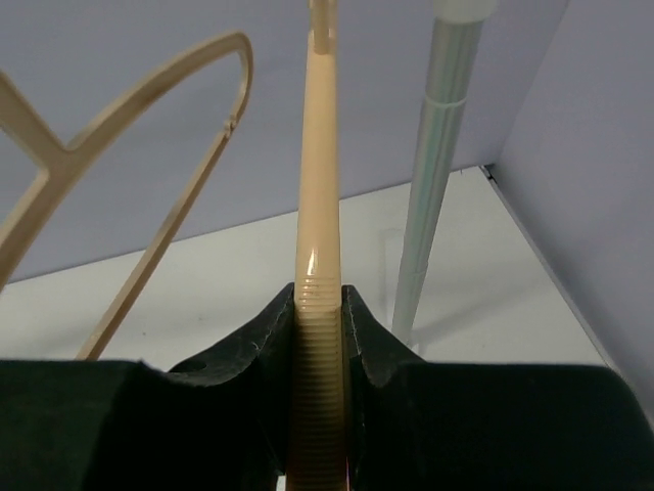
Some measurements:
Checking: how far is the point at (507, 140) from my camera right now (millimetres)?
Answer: 708 mm
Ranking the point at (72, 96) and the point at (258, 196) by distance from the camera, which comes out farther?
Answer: The point at (258, 196)
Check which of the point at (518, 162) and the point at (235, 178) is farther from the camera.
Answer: The point at (518, 162)
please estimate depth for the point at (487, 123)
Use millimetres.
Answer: 663 mm
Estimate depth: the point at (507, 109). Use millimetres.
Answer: 651 mm
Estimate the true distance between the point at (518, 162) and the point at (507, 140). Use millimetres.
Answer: 47 mm
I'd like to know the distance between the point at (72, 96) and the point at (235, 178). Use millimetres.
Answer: 224 mm
